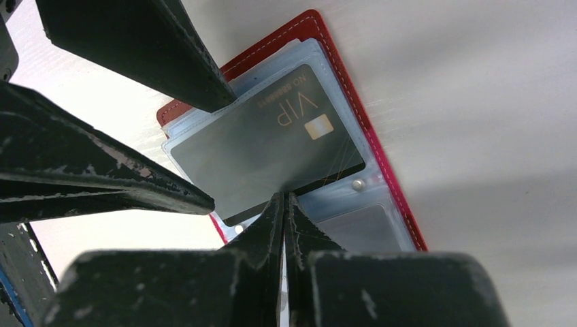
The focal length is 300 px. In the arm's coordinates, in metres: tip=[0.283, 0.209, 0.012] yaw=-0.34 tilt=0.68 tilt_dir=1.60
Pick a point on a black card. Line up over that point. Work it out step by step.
Black card: at (277, 146)
Where the gripper would land: (287, 193)
Gap right in the image ≈ -0.003 m
Gap up in the image ≈ 0.027 m
Image right, in the arm's axes = (cos(yaw), sin(yaw)) = (cos(-0.34), sin(-0.34)) = (0.943, -0.333)
Image up, in the arm's axes = (-sin(yaw), cos(yaw)) = (0.333, 0.943)
Move = gap right · image right + gap up · image up = -0.003 · (0.943, -0.333) + 0.027 · (0.333, 0.943) = (0.006, 0.026) m
Goal = tip + move = (0.283, 0.209) + (0.006, 0.026) = (0.289, 0.235) m
Length of the move = √(0.006² + 0.026²) = 0.027 m
Lined up to begin with (within 0.02 m)? 0.027 ≥ 0.02, so no
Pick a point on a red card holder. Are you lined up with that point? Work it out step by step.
Red card holder: at (305, 27)
Where the gripper would land: (287, 193)
Gap right in the image ≈ 0.009 m
Gap up in the image ≈ 0.080 m
Image right, in the arm's axes = (cos(yaw), sin(yaw)) = (cos(-0.34), sin(-0.34)) = (0.943, -0.333)
Image up, in the arm's axes = (-sin(yaw), cos(yaw)) = (0.333, 0.943)
Move = gap right · image right + gap up · image up = 0.009 · (0.943, -0.333) + 0.080 · (0.333, 0.943) = (0.035, 0.072) m
Goal = tip + move = (0.283, 0.209) + (0.035, 0.072) = (0.318, 0.281) m
Length of the move = √(0.035² + 0.072²) = 0.080 m
Lined up (within 0.02 m)? 0.080 ≥ 0.02, so no
